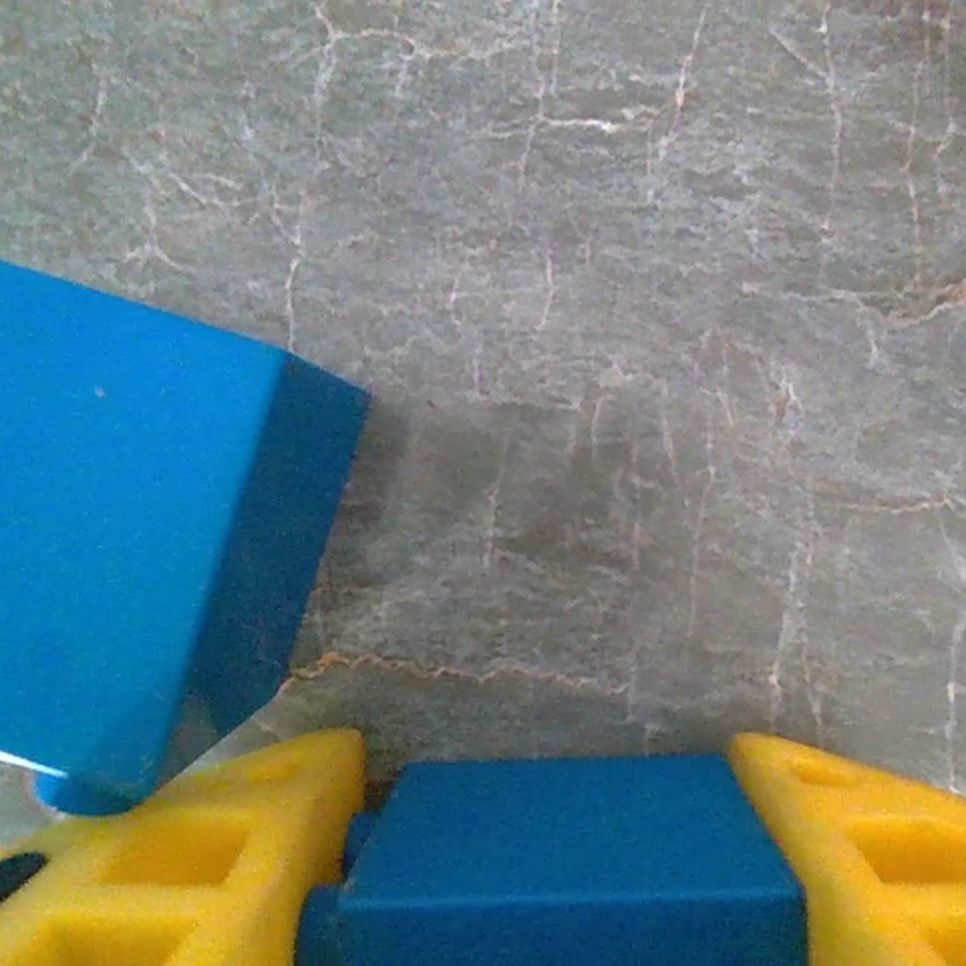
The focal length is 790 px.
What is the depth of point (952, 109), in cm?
9.5
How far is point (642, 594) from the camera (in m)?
0.095
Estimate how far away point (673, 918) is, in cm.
6.2
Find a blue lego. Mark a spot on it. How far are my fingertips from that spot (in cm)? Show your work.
Where the fingertips would meet: pixel (554, 772), depth ≈ 9.3 cm
Blue lego: pixel (125, 471), depth ≈ 6.2 cm
Ahead = object depth - fingertip depth = 6.2 - 9.3 = -3.1 cm
Right of the fingertips ≈ -3.4 cm
Down from the fingertips ≈ -3.6 cm
Total distance = sqrt(ahead^2 + right^2 + down^2) = sqrt((-3.1)^2 + (-3.4)^2 + (-3.6)^2) = 5.8 cm
